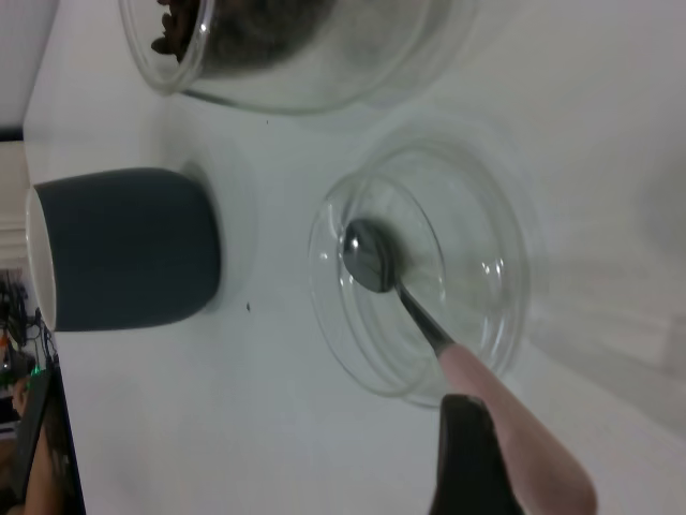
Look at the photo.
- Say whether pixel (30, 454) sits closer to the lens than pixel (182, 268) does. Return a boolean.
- False
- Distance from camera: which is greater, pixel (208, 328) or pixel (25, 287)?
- Pixel (25, 287).
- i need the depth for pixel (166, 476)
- 541 millimeters.
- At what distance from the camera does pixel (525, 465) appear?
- 133 millimeters.
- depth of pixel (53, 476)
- 1483 millimeters.
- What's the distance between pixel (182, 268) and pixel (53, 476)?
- 1342 millimeters.
